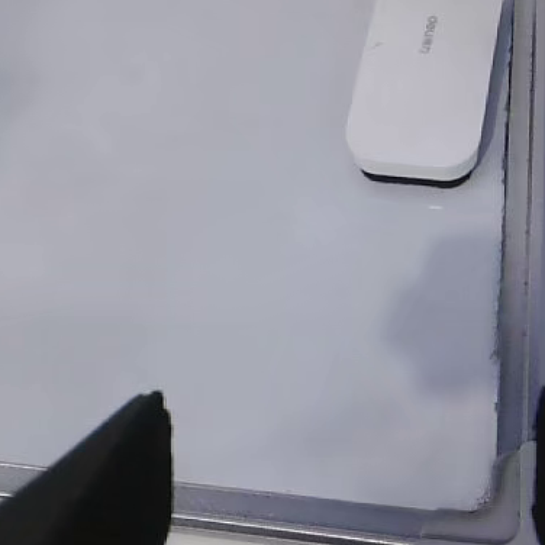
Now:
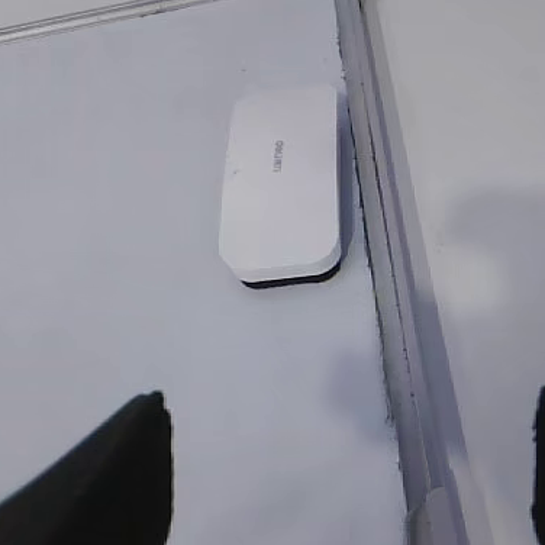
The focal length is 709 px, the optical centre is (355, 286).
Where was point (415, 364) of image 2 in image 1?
[533, 301]
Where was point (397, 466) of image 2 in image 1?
[494, 406]
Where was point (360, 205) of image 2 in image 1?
[506, 107]
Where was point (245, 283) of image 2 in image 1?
[366, 173]
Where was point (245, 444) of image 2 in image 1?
[339, 345]
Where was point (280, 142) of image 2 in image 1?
[434, 18]
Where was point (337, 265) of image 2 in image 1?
[468, 174]
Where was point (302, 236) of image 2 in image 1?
[438, 136]
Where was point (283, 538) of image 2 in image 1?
[362, 450]
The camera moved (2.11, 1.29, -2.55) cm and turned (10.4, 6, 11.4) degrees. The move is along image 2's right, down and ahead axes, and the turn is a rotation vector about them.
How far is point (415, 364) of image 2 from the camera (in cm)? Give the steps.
Match in image 1: (533, 301)
Lens distortion: small
With the camera's turn undone = (533, 301) rotated by (-10.4, -6, -11.4) degrees = (471, 401)
Disparity in x = 471 - 415 = 56 px
Pixels from centre = 471 - 355 = 116 px
Depth = (focal length · move right - pixels from centre · move ahead) / disparity = (709 · 2.11 - 116 · (-2.55)) / 56 = (1495.99 - (-295.8)) / 56 = 1791.79 / 56 = 32.0 cm
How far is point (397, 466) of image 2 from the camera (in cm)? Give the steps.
Match in image 1: (494, 406)
Lens distortion: small
With the camera's turn undone = (494, 406) rotated by (-10.4, -6, -11.4) degrees = (457, 516)
Disparity in x = 457 - 397 = 60 px
Pixels from centre = 457 - 355 = 102 px
Depth = (focal length · move right - pixels from centre · move ahead) / disparity = (709 · 2.11 - 102 · (-2.55)) / 60 = (1495.99 - (-260.1)) / 60 = 1756.09 / 60 = 29.3 cm
